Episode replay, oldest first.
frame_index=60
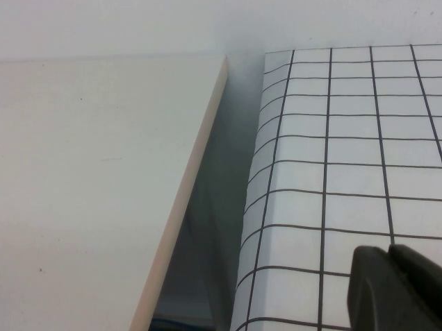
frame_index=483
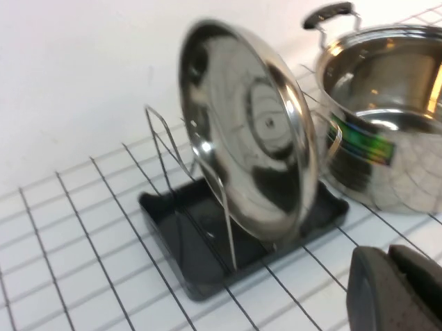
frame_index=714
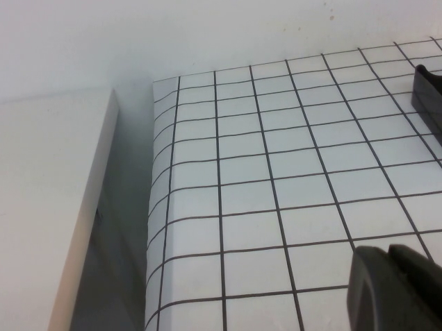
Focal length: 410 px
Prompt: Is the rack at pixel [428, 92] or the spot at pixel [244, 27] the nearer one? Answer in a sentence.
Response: I'd say the rack at pixel [428, 92].

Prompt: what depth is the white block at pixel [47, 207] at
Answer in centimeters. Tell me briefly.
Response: Around 44.4 centimetres.

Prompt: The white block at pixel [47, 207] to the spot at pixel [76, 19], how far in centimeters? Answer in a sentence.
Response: My estimate is 27.4 centimetres.

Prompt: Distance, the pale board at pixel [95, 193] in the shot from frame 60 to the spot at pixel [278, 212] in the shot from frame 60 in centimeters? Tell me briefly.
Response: Best guess: 19.1 centimetres.

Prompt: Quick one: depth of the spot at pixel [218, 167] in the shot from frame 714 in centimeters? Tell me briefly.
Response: Close to 45.3 centimetres.

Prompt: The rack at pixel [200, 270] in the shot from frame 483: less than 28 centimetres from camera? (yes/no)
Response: No.

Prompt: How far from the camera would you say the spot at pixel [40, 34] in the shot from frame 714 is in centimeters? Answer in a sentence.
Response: I'd estimate 58.1 centimetres.

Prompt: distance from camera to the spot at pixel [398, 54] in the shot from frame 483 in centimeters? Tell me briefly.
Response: Roughly 54.6 centimetres from the viewpoint.

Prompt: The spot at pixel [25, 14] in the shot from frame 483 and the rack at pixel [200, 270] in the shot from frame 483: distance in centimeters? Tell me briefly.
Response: Approximately 34.5 centimetres.

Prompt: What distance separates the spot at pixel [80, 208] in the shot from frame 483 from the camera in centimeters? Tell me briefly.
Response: 52.5 centimetres from the camera.

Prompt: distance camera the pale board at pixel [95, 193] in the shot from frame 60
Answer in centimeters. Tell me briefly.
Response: Approximately 43.5 centimetres.

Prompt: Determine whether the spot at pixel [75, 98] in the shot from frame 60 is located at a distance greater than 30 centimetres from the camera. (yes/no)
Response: Yes.

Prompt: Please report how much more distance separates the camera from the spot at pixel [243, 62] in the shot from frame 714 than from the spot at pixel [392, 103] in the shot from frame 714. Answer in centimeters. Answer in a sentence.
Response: The gap is 12.3 centimetres.

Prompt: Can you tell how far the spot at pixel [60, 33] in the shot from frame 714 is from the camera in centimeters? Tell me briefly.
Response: 58.2 centimetres or so.

